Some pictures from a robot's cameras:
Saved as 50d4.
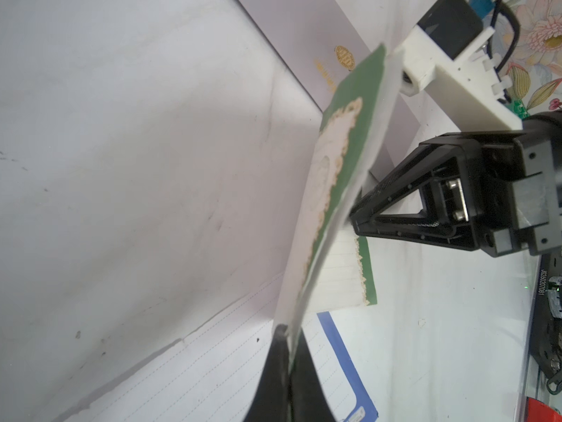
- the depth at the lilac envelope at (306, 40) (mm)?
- Depth: 207 millimetres.
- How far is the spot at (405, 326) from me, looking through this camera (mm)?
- Maybe 205 millimetres.
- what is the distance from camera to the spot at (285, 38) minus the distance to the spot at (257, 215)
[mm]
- About 35 millimetres further away.
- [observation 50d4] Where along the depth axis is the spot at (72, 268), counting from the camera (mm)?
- Looks like 118 millimetres.
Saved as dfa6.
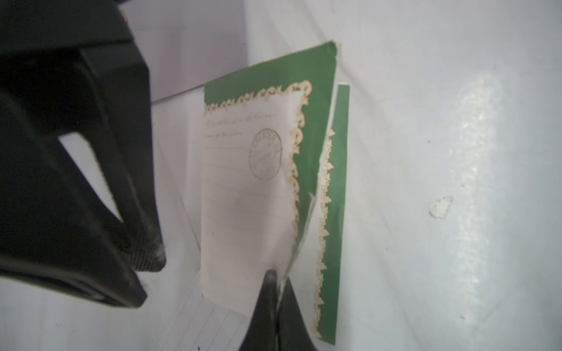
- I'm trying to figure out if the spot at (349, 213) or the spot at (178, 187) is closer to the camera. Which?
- Looks like the spot at (349, 213).
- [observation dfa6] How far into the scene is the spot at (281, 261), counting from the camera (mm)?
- Somewhere near 94 millimetres.
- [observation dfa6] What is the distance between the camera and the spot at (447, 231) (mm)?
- That's 89 millimetres.
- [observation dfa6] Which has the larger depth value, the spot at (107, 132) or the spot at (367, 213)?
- the spot at (367, 213)
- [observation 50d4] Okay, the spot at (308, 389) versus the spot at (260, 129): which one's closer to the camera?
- The spot at (308, 389) is the nearer one.
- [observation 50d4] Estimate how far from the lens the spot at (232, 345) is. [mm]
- I'd say 142 millimetres.
